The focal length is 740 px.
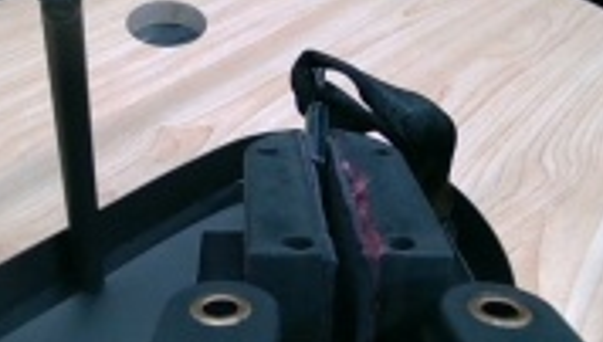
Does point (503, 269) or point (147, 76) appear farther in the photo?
point (147, 76)

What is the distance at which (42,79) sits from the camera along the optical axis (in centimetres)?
39.8

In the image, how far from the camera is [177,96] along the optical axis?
0.40m

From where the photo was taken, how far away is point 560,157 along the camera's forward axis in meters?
0.41

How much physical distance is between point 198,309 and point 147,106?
0.34m

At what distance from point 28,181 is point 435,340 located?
0.31 meters

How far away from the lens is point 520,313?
7.4 cm

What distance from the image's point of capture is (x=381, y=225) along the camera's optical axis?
0.277 feet

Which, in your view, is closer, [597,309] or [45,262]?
[45,262]

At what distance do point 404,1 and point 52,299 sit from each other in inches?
12.31

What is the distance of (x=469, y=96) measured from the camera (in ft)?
1.43

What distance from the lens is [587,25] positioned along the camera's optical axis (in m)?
0.51

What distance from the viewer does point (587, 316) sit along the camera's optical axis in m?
0.34

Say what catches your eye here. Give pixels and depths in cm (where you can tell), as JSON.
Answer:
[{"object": "black strap", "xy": [381, 106]}, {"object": "thin post", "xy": [72, 123], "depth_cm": 23.2}]

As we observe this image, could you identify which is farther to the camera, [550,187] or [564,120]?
[564,120]

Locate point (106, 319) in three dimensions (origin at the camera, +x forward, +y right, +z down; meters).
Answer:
(0.298, -0.080, 0.061)

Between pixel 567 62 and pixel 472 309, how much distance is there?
1.424 feet

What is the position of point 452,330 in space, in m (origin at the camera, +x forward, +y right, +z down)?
(0.071, 0.014, 0.015)
